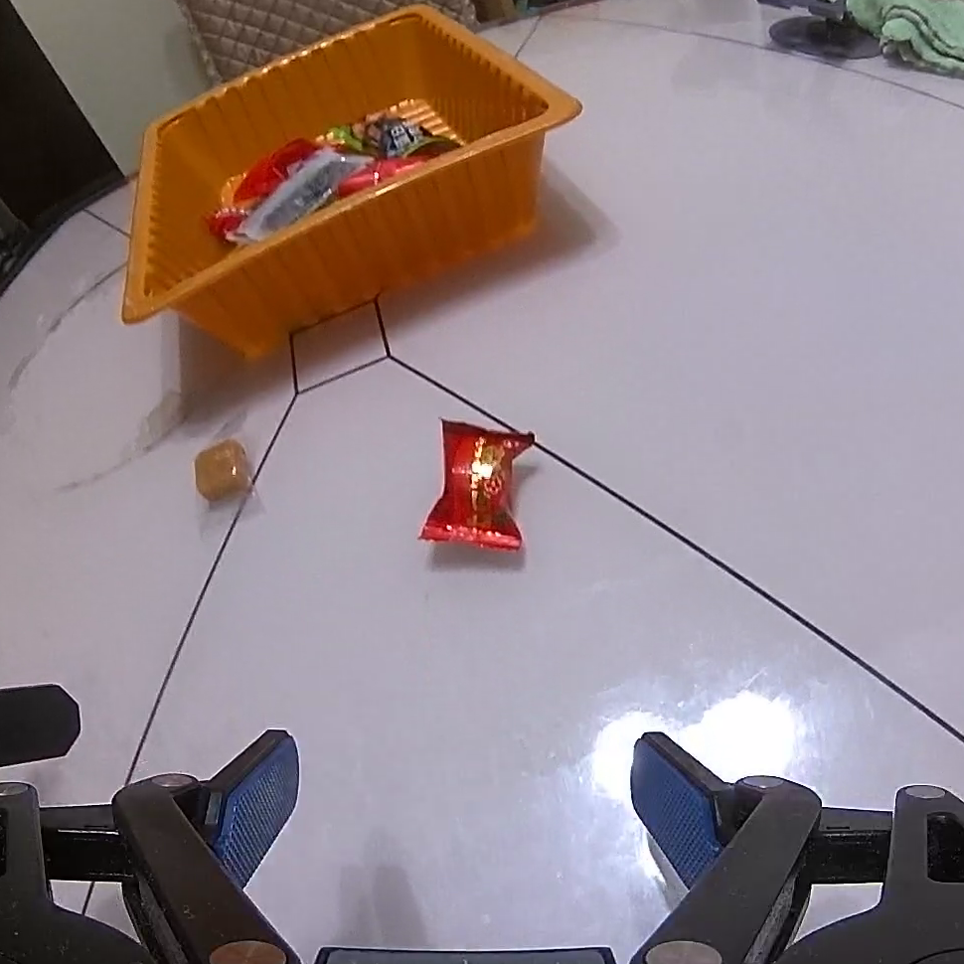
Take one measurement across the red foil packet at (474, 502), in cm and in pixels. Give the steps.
Real span ≈ 4.2 cm
Endpoints: (469, 546), (485, 427)
Span in the image = √((485 - 469)² + (546 - 427)²) = 120 px
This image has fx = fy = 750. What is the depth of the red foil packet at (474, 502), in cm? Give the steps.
Distance = focal length × real span / span in the image = 750 × 4.2 / 120 = 26.2 cm
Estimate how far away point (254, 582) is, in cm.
27.8
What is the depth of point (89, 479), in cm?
34.2
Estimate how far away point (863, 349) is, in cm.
25.2
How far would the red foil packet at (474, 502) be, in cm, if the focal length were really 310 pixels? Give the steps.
Distance = focal length × real span / span in the image = 310 × 4.2 / 120 = 10.8 cm
